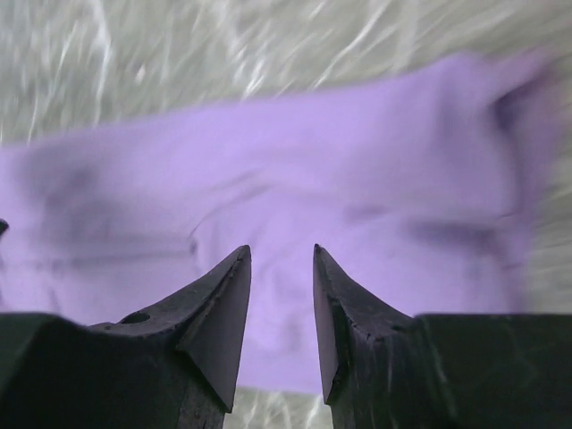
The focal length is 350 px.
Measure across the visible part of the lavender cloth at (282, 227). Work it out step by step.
Physical span ≈ 22.8 cm
Endpoints: (257, 100), (316, 392)
Apparent span = √((316 - 257)² + (392 - 100)²) = 298 px
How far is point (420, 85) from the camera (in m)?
0.210
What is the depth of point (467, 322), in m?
0.034
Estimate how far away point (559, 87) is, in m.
0.184
